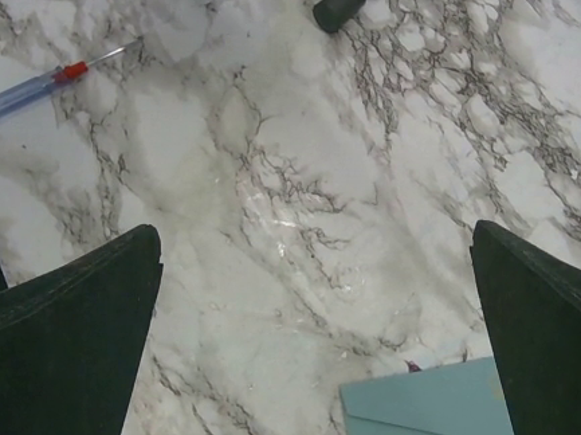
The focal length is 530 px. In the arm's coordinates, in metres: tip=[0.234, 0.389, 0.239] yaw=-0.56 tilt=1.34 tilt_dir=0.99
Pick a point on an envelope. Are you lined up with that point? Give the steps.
Envelope: at (432, 426)
Spot straight below the gripper: (308, 348)
Gap right in the image ≈ 0.079 m
Gap up in the image ≈ -0.047 m
Image right, in the arm's axes = (cos(yaw), sin(yaw)) = (cos(-0.56), sin(-0.56)) = (0.847, -0.531)
Image up, in the arm's axes = (-sin(yaw), cos(yaw)) = (0.531, 0.847)
Move = gap right * image right + gap up * image up = 0.079 * (0.847, -0.531) + (-0.047) * (0.531, 0.847) = (0.042, -0.082) m
New position = tip + move = (0.234, 0.389) + (0.042, -0.082) = (0.276, 0.307) m
Length of the move = sqrt(0.042^2 + (-0.082)^2) = 0.092 m
Lined up (within 0.02 m)? 0.092 >= 0.02, so no
